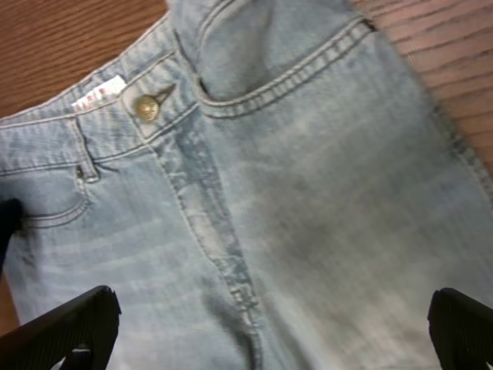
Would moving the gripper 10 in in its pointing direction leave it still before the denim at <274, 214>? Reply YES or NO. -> NO.
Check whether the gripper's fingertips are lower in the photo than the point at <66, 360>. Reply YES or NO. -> NO.
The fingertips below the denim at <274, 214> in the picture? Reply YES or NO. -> YES.
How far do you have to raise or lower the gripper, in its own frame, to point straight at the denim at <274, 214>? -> Down by 1.6 in.
